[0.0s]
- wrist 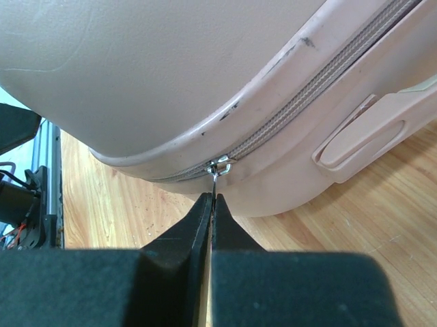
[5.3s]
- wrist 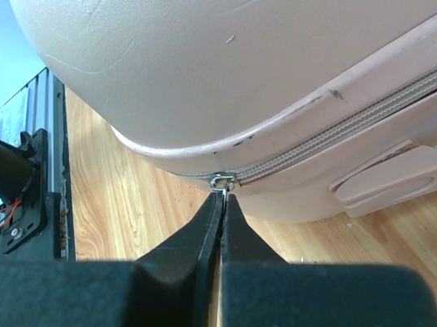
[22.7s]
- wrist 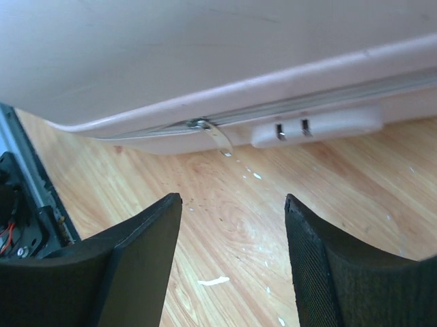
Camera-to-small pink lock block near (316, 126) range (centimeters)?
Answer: 16.7
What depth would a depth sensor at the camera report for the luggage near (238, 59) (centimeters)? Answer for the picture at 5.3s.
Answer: 10.7
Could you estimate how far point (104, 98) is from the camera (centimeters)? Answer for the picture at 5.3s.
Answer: 13.0
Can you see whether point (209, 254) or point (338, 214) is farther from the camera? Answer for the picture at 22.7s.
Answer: point (209, 254)
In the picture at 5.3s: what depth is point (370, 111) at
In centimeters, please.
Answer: 11.9
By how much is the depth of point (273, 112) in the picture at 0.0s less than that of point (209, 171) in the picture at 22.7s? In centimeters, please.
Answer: 18.6
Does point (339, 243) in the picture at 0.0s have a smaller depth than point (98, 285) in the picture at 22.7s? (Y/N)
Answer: N
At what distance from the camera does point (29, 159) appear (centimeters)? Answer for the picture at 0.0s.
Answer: 66.8
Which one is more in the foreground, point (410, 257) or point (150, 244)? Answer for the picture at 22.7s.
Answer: point (150, 244)
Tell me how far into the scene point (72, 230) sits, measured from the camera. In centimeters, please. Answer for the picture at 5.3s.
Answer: 41.5
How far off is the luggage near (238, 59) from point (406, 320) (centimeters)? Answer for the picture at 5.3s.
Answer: 9.0
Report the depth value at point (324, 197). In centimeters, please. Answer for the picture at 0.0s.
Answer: 22.0
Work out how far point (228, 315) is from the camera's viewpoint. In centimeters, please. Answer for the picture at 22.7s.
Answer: 26.0
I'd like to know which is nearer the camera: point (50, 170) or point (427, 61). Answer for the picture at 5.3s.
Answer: point (427, 61)
